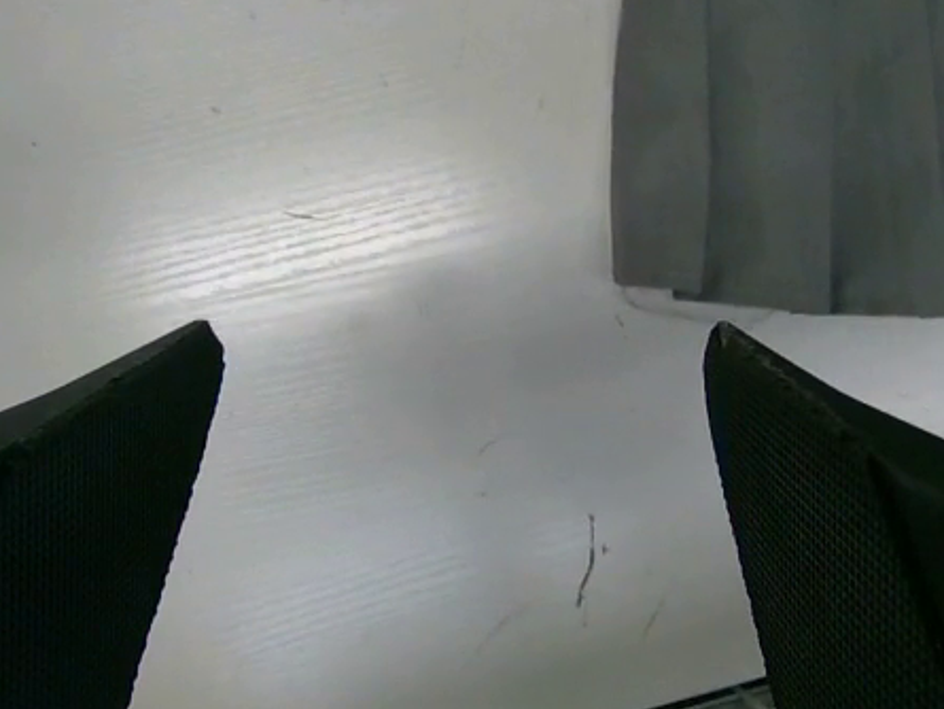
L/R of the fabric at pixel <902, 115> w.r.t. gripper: Right
